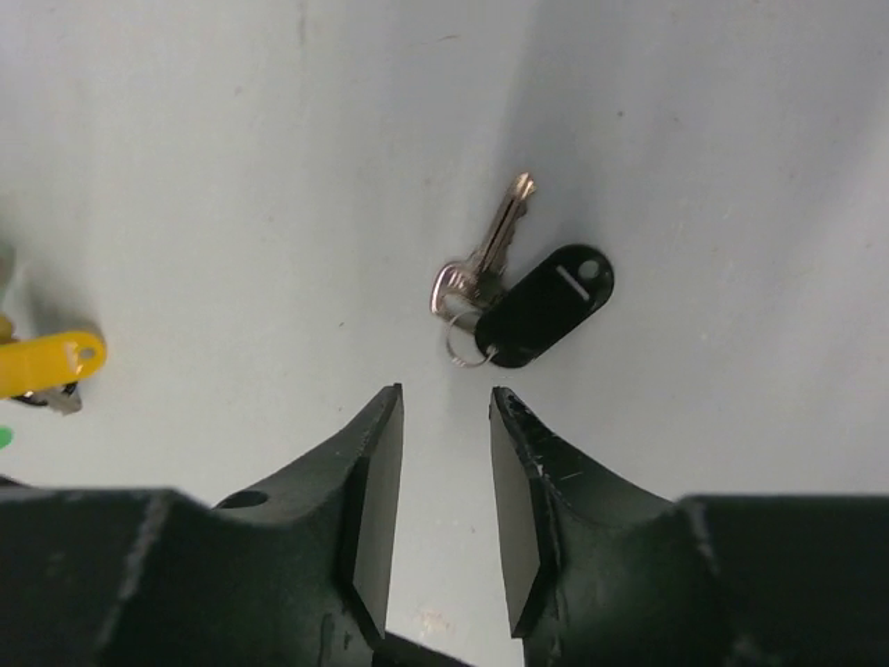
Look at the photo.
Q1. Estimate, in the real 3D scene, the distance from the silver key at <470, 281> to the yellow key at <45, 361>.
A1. Best guess: 17.1 centimetres.

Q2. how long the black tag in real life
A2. around 4.5 centimetres

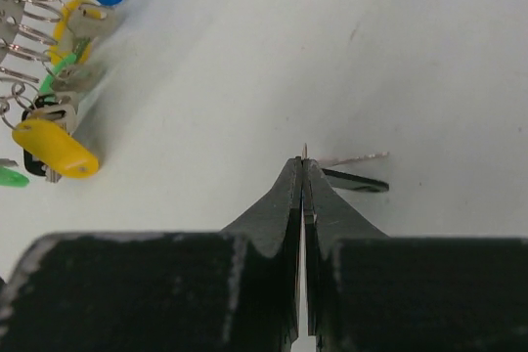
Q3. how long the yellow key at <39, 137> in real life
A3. around 4.4 centimetres

